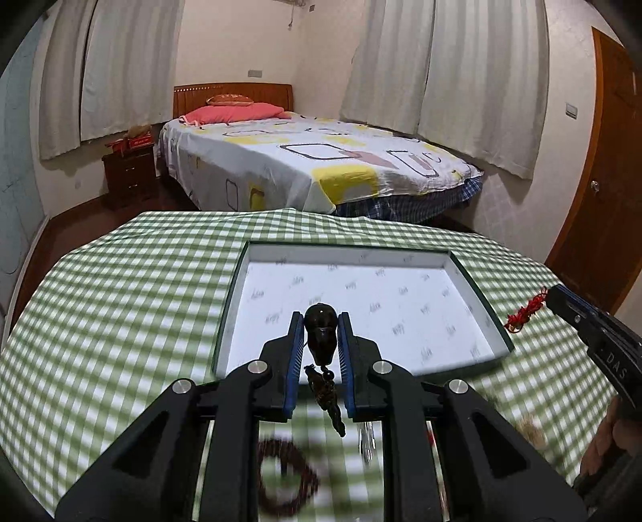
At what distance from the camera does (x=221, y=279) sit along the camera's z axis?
32.5 centimetres

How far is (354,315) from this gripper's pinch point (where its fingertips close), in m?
0.17

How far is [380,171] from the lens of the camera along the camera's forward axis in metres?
0.67

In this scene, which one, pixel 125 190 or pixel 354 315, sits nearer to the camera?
pixel 354 315

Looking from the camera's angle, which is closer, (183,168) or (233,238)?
(233,238)

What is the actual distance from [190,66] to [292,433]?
8.932 feet

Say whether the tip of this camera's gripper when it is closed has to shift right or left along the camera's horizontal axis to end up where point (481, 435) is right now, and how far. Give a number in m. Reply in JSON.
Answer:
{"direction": "right", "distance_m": 0.045}

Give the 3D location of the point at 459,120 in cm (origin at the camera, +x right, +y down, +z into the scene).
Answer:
(92.8, -93.0, 128.2)

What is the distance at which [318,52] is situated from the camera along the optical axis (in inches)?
77.46

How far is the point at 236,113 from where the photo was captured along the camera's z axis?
5.623 ft

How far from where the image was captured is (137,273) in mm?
307

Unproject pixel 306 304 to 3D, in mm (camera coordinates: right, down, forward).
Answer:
(-18, 56, 304)

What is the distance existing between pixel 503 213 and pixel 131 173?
9.249 feet

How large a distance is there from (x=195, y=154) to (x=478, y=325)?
1304 mm

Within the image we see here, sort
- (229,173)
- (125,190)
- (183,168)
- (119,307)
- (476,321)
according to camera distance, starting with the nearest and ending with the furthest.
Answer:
(119,307) → (476,321) → (229,173) → (183,168) → (125,190)

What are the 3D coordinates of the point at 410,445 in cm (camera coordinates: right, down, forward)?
(2.1, 4.3, 4.2)

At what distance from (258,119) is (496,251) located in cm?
200.2

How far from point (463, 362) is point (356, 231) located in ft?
1.12

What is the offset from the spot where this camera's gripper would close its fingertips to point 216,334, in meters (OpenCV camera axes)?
(-0.118, 0.049, 0.121)

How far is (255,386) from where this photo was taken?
6.7 cm

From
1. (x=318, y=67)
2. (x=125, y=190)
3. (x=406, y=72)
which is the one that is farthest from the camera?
(x=318, y=67)

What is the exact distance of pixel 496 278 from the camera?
0.40m

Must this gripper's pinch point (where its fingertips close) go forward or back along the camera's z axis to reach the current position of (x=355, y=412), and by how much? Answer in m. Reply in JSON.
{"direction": "back", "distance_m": 0.070}

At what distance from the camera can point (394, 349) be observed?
25.9 cm

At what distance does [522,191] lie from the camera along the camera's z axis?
3.938ft

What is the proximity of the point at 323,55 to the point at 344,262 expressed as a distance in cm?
265.8

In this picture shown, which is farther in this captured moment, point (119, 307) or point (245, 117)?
point (245, 117)
